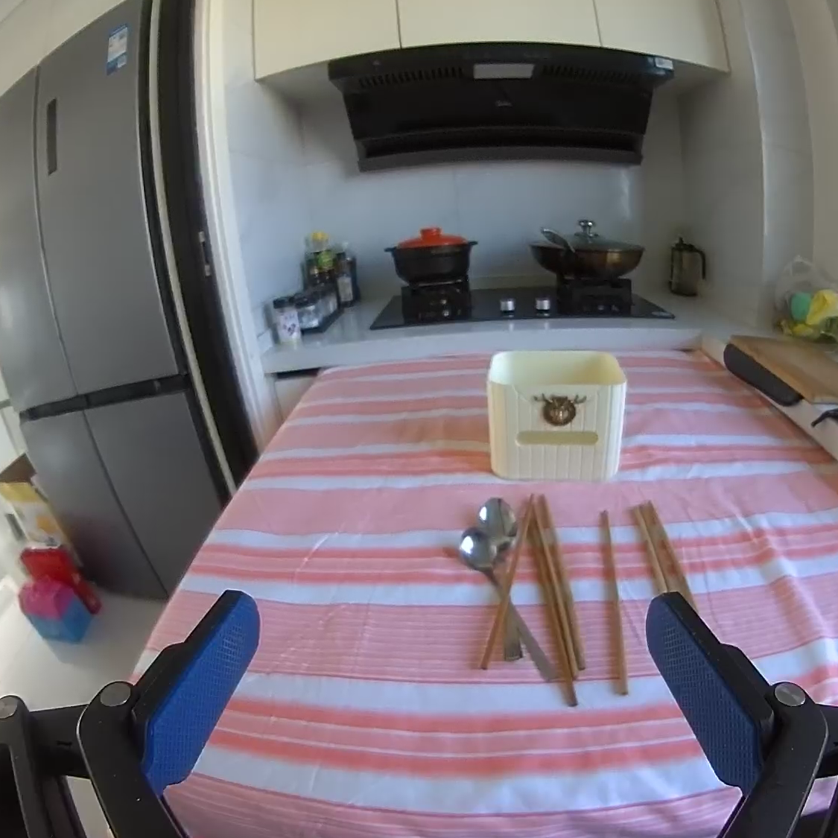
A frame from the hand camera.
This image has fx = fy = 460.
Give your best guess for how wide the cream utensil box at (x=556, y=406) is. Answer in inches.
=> 6 in or so.
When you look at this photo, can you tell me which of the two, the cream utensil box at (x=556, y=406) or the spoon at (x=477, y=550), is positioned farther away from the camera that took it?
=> Probably the cream utensil box.
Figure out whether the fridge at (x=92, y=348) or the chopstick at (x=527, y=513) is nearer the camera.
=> Closer: the chopstick
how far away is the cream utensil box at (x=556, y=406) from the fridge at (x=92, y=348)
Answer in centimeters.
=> Around 115 cm.
